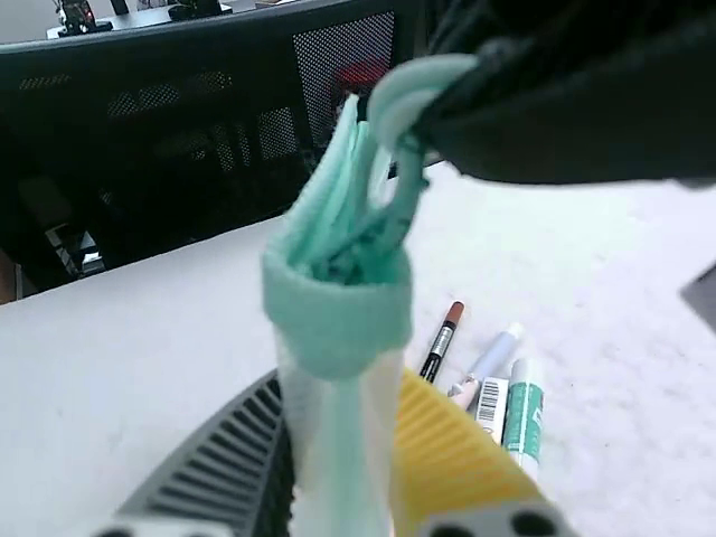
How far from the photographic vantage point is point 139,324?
416 mm

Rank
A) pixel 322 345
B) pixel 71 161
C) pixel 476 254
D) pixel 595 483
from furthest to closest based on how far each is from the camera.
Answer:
pixel 71 161 → pixel 476 254 → pixel 595 483 → pixel 322 345

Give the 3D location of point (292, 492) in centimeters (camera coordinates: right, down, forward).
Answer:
(-1.3, 4.5, 10.2)

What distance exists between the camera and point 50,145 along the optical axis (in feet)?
1.77

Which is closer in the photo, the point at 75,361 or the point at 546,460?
the point at 546,460

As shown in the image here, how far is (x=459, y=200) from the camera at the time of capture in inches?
20.22

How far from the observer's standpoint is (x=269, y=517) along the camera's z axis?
0.286 feet

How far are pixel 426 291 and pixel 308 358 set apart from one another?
324 mm

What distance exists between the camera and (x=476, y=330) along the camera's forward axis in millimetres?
364

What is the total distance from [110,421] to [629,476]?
31.6 cm

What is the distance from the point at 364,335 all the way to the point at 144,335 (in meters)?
0.36

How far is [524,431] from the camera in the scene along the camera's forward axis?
27.0 centimetres

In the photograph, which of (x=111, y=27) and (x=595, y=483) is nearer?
(x=595, y=483)

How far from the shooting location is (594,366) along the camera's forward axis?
1.070 feet

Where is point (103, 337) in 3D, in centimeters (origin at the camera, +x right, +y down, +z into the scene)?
(-20.6, 5.6, 40.8)

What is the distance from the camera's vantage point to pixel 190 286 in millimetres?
451

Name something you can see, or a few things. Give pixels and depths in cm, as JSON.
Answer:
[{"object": "mint pouch", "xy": [337, 303], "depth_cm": 8.4}, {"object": "pens", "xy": [491, 357], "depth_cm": 33.5}]

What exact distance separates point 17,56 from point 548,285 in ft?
1.61
